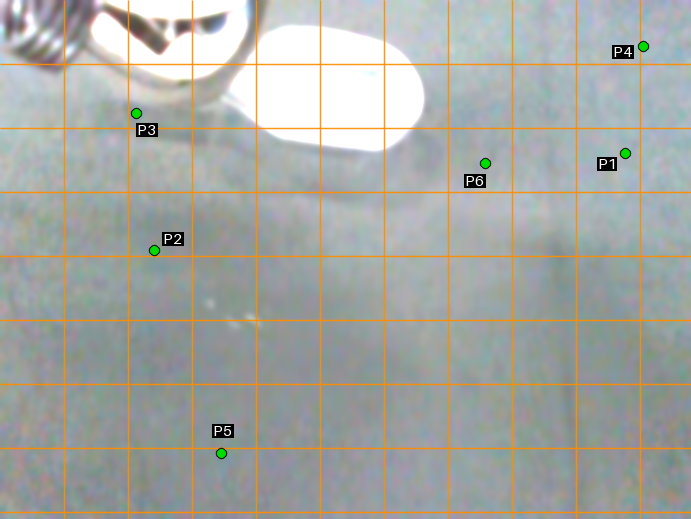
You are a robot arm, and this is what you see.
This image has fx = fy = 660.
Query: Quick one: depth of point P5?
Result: 184 millimeters
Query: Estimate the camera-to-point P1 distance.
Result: 240 millimeters
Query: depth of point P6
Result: 233 millimeters
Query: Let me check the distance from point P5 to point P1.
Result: 173 millimeters
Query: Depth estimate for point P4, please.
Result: 264 millimeters
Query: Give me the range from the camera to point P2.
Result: 209 millimeters
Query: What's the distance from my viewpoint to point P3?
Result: 231 millimeters
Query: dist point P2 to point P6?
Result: 116 millimeters
